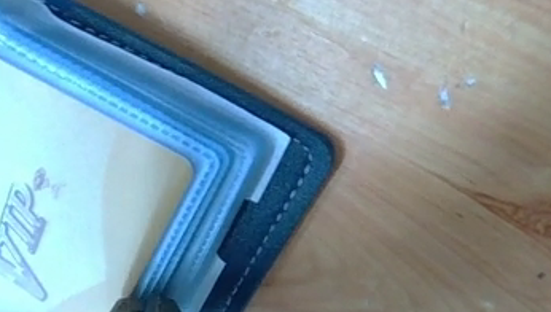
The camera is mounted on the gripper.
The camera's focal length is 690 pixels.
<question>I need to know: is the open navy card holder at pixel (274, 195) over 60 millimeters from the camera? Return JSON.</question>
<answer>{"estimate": true}</answer>
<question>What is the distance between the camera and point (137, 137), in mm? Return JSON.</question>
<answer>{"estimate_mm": 128}</answer>
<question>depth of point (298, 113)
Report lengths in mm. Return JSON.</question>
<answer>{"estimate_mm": 131}</answer>
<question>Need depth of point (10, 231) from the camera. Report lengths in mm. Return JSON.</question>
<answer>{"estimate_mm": 140}</answer>
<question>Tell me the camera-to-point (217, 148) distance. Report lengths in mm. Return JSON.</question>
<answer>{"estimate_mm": 127}</answer>
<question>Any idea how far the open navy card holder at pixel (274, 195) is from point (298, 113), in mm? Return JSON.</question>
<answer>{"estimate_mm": 16}</answer>
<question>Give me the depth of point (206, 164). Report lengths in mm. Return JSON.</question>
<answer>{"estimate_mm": 128}</answer>
